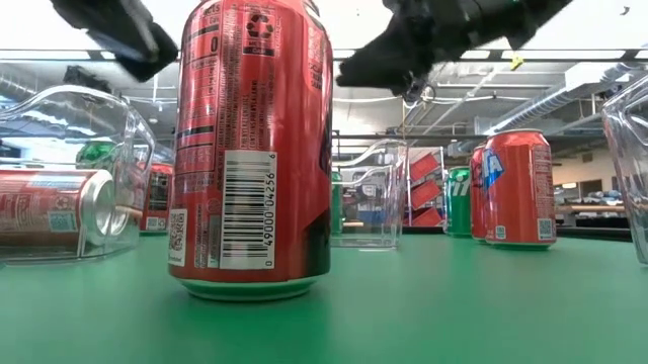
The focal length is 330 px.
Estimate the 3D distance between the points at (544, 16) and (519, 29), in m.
0.038
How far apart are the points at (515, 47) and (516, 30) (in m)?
0.018
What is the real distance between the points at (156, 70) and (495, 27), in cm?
37.2
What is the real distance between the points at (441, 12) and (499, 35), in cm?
13.5
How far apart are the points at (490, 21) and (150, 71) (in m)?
0.371
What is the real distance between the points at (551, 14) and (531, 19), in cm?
3.7
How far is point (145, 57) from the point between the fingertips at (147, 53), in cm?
0.4
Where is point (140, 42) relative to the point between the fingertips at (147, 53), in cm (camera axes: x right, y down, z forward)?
-0.4, -0.7, -0.4
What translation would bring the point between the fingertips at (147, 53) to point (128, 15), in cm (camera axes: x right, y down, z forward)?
-1.4, -2.9, -0.3
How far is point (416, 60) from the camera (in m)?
0.315
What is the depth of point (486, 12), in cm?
34.0
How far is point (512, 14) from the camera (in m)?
0.347
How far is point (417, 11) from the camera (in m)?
0.337
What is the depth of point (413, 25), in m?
0.315
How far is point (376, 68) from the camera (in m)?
0.334
